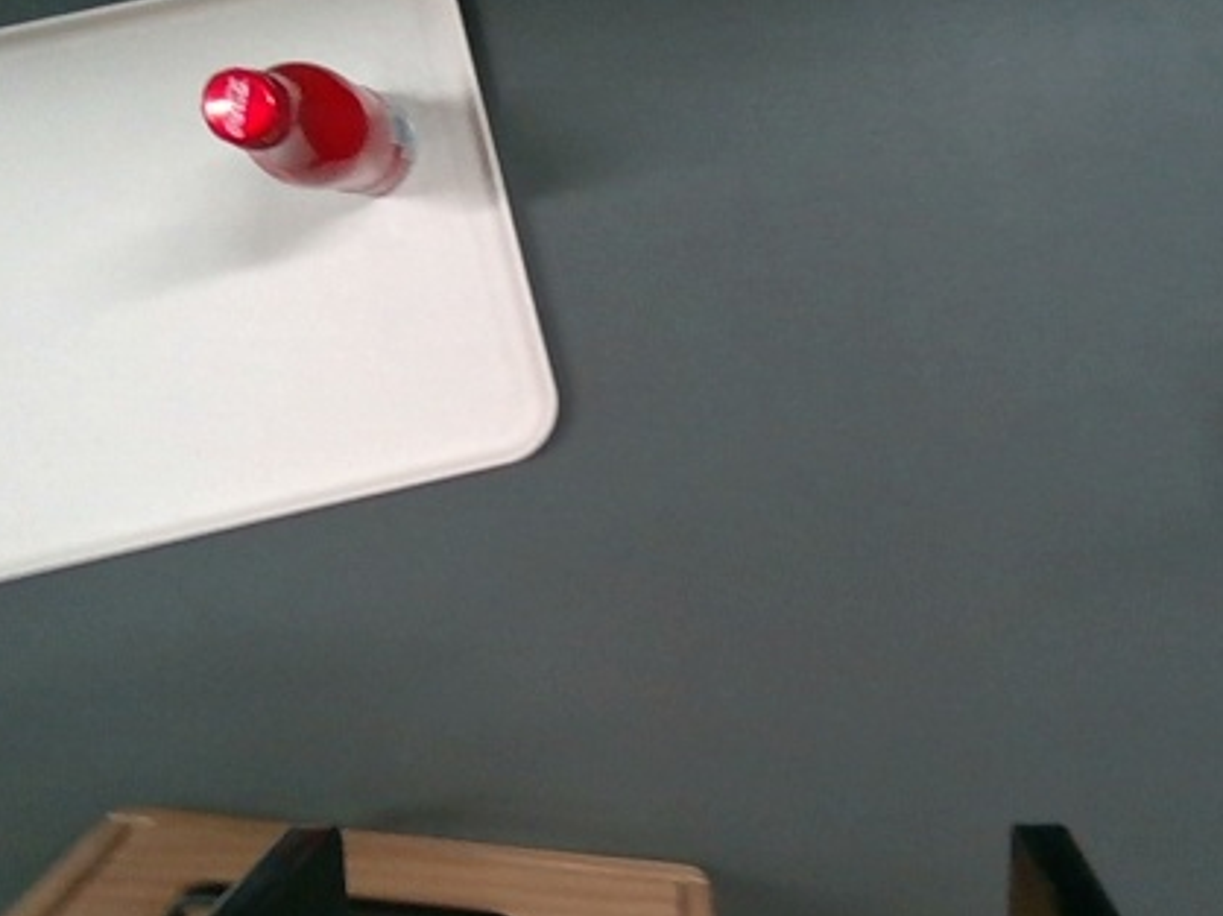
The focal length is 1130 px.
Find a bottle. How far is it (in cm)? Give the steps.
Location: (308, 124)
Endpoints: (300, 182), (315, 66)
Size in pixels = sqrt((315 - 300)^2 + (182 - 66)^2) = 117 px
Actual size ≈ 4.5 cm
Depth = focal length * actual size / size in pixels = 1130 * 4.5 / 117 = 43.5 cm
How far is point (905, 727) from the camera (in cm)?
67.4
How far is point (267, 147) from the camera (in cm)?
41.2
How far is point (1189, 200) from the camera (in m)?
0.627
